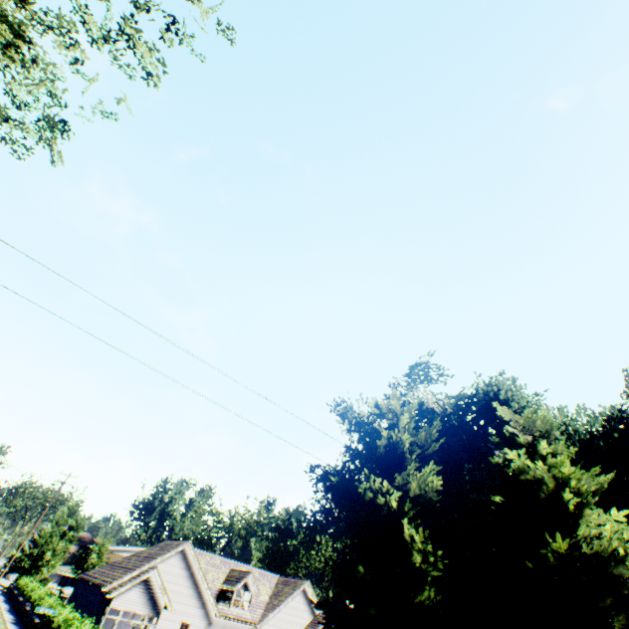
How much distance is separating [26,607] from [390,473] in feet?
128

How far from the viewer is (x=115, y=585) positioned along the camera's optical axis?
25180mm

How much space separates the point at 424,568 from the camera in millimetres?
7306

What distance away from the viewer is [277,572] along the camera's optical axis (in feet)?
261

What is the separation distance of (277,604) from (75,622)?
20503 mm

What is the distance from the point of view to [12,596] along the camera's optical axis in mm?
35357

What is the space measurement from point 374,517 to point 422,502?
1433 mm

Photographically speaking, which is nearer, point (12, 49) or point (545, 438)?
point (545, 438)

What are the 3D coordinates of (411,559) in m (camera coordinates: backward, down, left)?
(-8.01, 6.17, -2.45)

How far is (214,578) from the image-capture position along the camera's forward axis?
106 feet

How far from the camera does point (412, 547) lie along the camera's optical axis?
7923mm

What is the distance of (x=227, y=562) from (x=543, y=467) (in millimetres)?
40735

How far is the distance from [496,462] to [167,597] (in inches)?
1255

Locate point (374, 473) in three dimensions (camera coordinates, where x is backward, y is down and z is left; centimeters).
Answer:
(-1018, 508, -193)

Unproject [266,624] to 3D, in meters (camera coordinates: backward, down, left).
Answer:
(-31.39, 30.58, 4.73)

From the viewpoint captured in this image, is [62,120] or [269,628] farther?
[269,628]

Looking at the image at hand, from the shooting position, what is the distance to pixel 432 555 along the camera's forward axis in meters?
7.59

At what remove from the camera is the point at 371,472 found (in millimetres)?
9558

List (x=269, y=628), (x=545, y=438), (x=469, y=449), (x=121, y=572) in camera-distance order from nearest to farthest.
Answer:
1. (x=545, y=438)
2. (x=469, y=449)
3. (x=121, y=572)
4. (x=269, y=628)

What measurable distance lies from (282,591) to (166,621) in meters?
13.0

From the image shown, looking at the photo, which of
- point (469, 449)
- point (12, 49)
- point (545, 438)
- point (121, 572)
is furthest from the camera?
point (121, 572)

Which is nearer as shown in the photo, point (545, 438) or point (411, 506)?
point (545, 438)

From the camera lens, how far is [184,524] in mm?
77172
